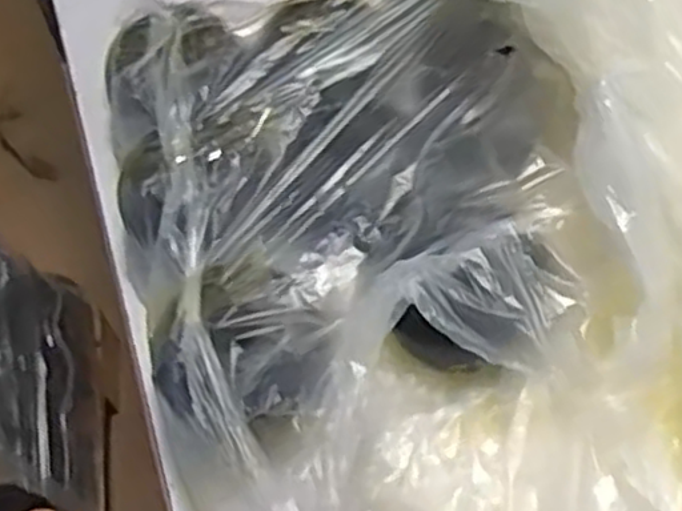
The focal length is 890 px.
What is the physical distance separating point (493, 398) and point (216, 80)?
348 mm

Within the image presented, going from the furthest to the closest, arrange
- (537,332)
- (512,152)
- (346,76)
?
(346,76), (512,152), (537,332)

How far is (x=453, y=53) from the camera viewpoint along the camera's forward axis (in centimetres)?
72.7

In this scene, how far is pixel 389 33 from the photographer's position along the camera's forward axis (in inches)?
29.89

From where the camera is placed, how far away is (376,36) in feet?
2.498

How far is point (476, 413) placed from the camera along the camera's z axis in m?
0.638

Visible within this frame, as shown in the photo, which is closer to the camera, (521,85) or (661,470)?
(661,470)

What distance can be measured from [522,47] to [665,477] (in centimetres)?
34.7

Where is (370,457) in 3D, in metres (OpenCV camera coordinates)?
(0.021, 0.142, 0.623)

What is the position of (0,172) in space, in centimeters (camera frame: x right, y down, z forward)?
(-67.3, -16.5, 180.5)

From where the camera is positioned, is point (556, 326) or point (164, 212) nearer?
point (556, 326)

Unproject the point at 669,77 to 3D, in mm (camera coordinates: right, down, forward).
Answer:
(203, -110, 539)

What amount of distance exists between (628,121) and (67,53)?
57.5 centimetres

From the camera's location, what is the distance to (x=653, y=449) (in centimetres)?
58.7

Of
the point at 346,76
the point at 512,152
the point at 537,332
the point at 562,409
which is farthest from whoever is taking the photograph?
the point at 346,76

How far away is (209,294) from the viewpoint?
2.132ft

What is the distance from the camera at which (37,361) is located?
1.254 m

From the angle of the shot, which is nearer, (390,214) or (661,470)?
(661,470)

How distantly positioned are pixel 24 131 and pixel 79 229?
0.215 metres

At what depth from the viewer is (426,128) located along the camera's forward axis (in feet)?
2.273

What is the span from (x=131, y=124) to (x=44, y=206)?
3.614 feet

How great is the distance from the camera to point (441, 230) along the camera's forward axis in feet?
2.039

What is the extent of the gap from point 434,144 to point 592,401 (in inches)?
8.91
